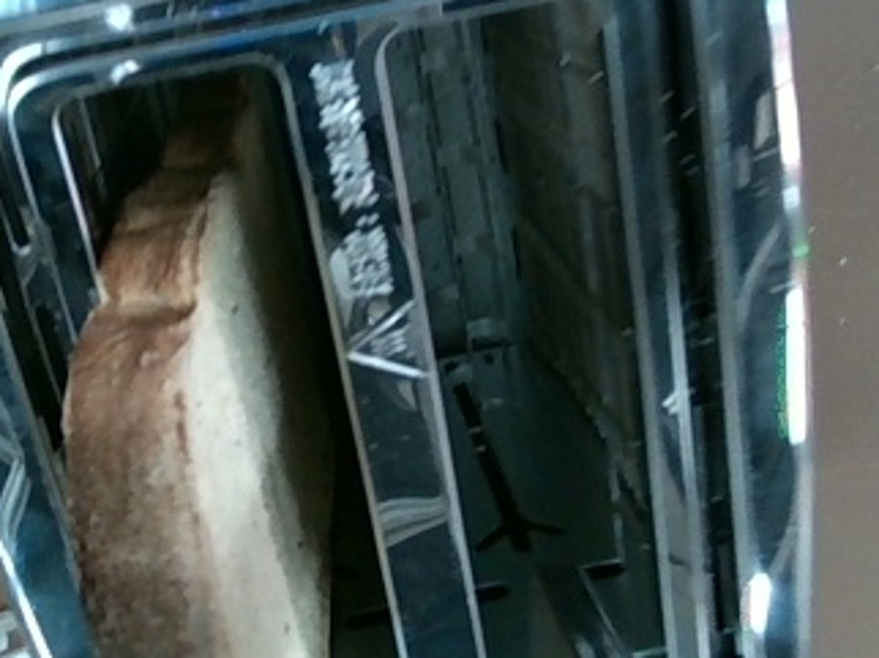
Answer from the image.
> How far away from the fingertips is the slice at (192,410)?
About 37 millimeters.
